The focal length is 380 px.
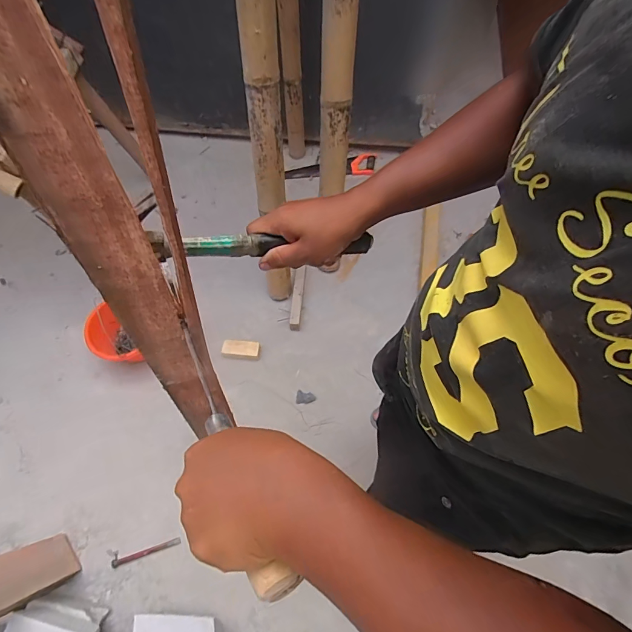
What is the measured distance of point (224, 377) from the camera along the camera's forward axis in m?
1.33

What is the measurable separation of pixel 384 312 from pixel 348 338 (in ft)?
0.56

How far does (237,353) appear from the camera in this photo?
4.450ft

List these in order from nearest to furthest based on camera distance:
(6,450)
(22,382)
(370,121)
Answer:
(6,450)
(22,382)
(370,121)

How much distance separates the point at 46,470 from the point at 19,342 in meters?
0.51

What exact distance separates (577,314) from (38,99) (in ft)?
0.95

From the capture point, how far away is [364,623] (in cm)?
19.0

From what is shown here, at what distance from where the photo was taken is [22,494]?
1131mm

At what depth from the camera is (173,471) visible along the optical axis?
1.21m

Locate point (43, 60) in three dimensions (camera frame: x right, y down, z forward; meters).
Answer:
(-0.135, -0.126, 0.187)

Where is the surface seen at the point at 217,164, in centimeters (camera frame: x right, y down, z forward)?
(-46.8, -72.1, 180.0)

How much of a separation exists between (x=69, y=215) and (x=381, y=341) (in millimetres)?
1222

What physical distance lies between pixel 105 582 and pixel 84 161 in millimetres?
1247

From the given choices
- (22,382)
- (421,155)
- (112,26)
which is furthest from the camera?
(22,382)

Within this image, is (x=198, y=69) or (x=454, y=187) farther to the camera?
(x=198, y=69)

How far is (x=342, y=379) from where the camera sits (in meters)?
1.35

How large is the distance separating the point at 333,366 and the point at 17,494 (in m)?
1.04

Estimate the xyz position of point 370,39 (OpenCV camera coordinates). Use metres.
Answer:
(0.198, -1.003, 1.371)

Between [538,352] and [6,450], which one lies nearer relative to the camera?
[538,352]

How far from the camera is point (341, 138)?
1118 mm

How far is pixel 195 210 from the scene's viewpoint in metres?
1.66

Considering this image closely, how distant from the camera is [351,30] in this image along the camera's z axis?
0.93 m

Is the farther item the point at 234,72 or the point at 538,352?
the point at 234,72
